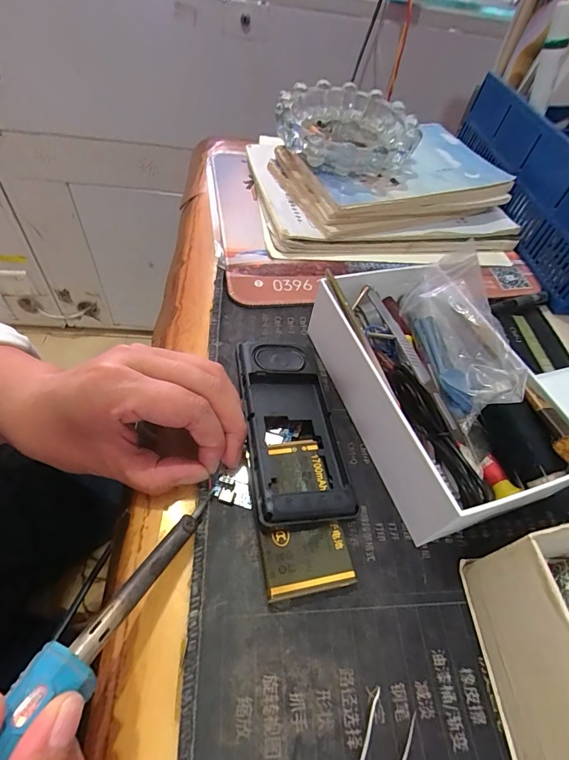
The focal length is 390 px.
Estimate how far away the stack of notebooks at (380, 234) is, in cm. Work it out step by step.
Opposite edges: (250, 174), (514, 181)
True size ~ 27.3 cm
Apparent size = sqrt((514 - 250)**2 + (181 - 174)**2) = 264 px
Distance = focal length * true size / apparent size = 390 * 27.3 / 264 = 40.3 cm
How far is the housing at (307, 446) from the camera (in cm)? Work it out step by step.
Opposite edges: (284, 343), (306, 525)
True size ~ 11.1 cm
Apparent size = sqrt((306 - 284)**2 + (525 - 343)**2) = 183 px
Distance = focal length * true size / apparent size = 390 * 11.1 / 183 = 23.7 cm
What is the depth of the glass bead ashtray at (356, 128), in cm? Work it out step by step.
Opposite edges: (276, 122), (420, 137)
True size ~ 14.0 cm
Apparent size = sqrt((420 - 276)**2 + (137 - 122)**2) = 145 px
Distance = focal length * true size / apparent size = 390 * 14.0 / 145 = 37.7 cm
